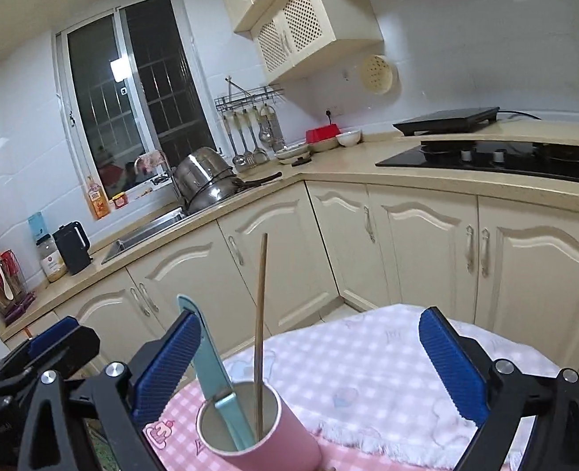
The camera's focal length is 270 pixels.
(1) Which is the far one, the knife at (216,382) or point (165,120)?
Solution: point (165,120)
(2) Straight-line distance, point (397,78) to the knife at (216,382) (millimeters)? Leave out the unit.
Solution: 1409
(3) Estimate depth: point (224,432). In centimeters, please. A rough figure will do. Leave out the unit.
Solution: 20
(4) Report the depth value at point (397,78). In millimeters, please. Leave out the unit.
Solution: 1114
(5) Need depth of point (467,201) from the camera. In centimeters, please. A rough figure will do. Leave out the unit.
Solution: 55
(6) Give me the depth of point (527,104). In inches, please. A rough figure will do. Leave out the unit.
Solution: 25
